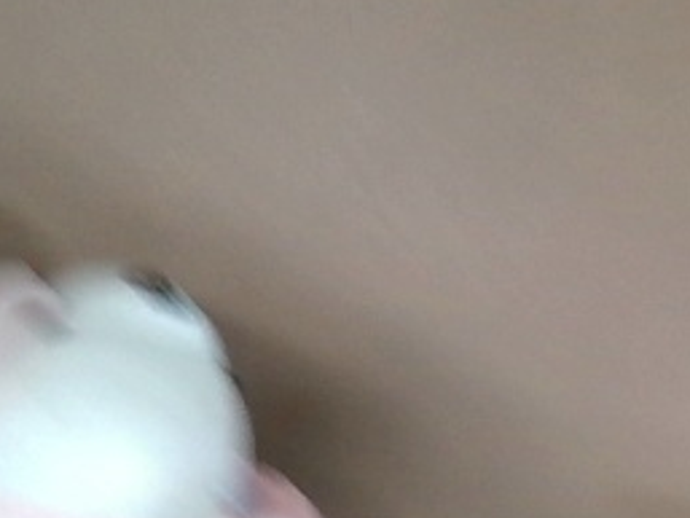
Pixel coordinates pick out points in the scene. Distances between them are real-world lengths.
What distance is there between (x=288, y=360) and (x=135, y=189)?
0.109m

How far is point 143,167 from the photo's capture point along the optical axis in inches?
18.58

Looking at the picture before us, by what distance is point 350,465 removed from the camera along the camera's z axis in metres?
0.543

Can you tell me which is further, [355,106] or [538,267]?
[538,267]

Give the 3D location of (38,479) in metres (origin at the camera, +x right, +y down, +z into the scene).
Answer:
(-0.091, 0.067, 0.323)

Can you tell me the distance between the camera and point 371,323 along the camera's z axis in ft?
1.737

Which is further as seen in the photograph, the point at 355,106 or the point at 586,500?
the point at 586,500

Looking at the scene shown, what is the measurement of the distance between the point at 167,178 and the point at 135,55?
5.2 centimetres

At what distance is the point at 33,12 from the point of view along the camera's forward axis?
44.4 cm

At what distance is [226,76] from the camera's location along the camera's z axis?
1.565 ft

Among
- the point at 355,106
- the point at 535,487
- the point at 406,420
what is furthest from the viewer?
the point at 535,487

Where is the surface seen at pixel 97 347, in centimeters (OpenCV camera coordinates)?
(-7.5, 2.8, 33.3)

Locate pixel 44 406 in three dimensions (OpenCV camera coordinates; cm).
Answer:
(-8.9, 4.5, 32.6)

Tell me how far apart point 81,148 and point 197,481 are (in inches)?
7.01

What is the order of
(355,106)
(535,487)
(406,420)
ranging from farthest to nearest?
(535,487)
(406,420)
(355,106)

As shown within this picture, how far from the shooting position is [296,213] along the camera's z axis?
1.646ft

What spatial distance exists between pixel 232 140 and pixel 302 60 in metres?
0.048

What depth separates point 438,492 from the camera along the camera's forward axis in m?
0.567

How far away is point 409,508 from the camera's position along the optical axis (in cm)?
56.3

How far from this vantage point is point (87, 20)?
0.452 meters

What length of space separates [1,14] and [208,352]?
17.2 centimetres

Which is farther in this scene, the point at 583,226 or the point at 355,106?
the point at 583,226

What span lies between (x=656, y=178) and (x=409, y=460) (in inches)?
8.23
